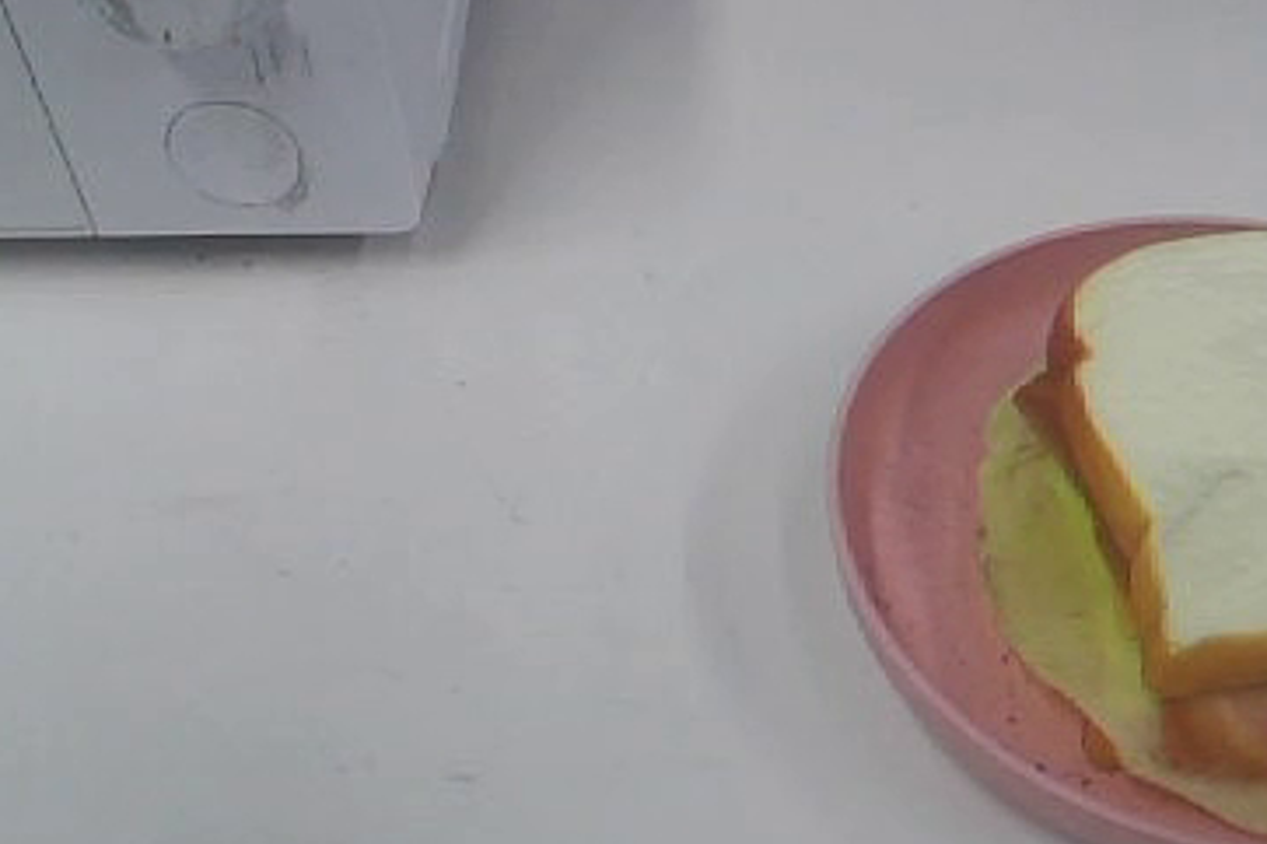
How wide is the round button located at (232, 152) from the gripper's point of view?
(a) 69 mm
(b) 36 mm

b

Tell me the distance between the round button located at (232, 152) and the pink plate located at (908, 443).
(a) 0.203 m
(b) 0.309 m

a

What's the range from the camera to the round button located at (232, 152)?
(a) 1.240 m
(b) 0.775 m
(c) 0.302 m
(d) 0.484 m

d

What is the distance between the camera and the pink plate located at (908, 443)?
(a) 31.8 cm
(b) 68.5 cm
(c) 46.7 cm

c

